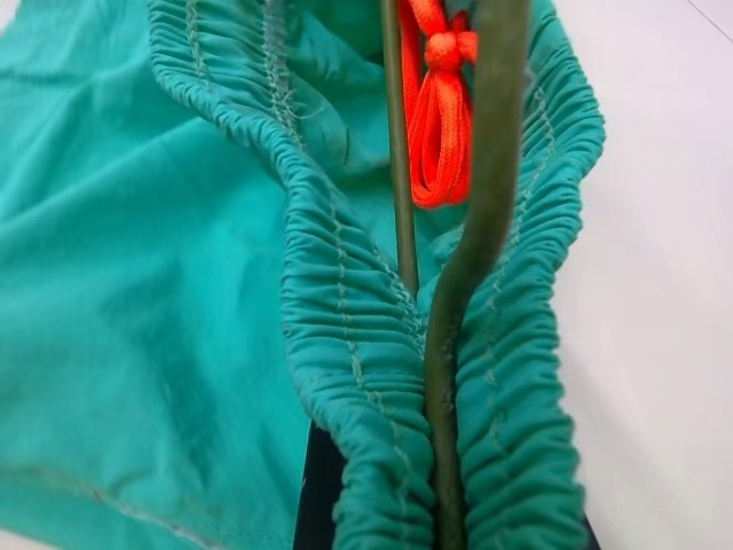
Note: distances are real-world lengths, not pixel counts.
[INFO] distance the spot at (568,50) to the spot at (142,159): 13.8 cm
[INFO] depth reading for the spot at (128,228): 15.5 cm
[INFO] depth diff the spot at (645,472) - the spot at (447,473): 8.5 cm
[INFO] camera distance the spot at (119,167) minus the spot at (212,31): 3.9 cm
[INFO] larger camera distance the spot at (568,50) or the spot at (142,159): the spot at (142,159)
[INFO] straight-line distance the spot at (128,228) to the spot at (645,472): 19.6 cm
